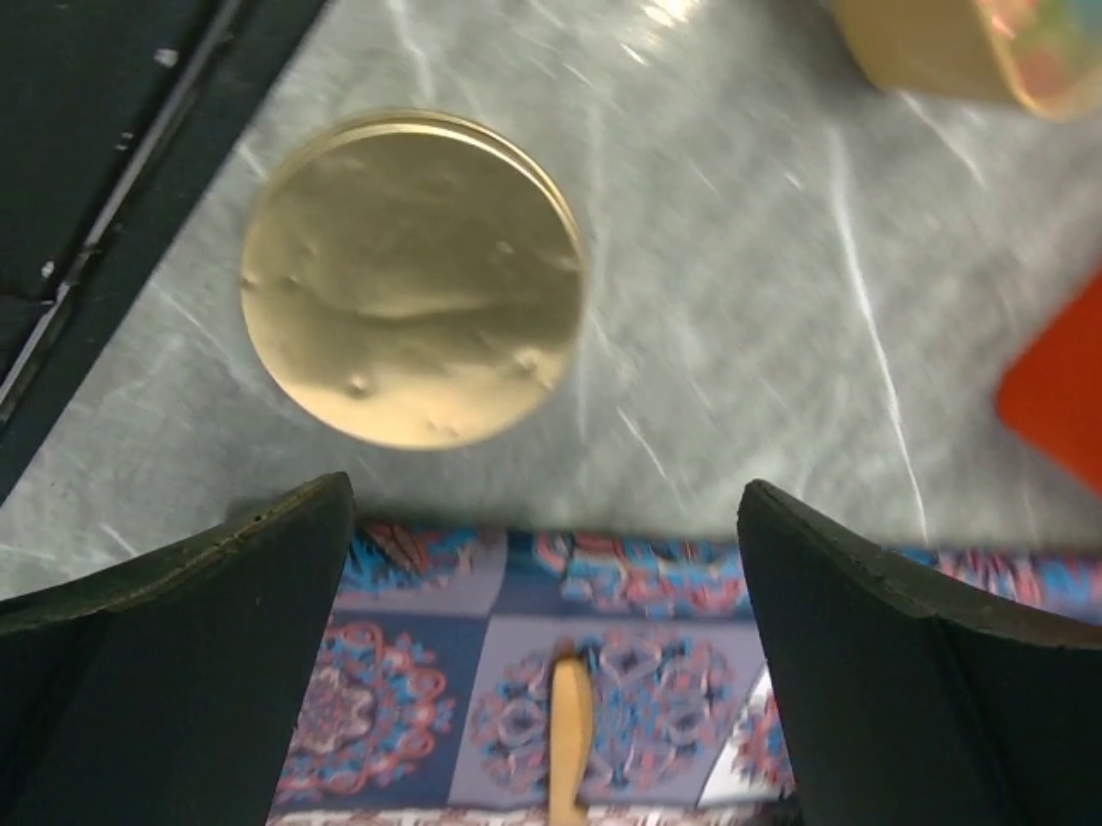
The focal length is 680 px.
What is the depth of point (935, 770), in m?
0.069
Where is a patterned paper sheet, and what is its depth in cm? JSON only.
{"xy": [422, 721], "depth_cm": 25.6}
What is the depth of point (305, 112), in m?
0.150
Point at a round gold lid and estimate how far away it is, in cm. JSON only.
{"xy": [415, 274], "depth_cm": 16.6}
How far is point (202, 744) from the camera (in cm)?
9.1
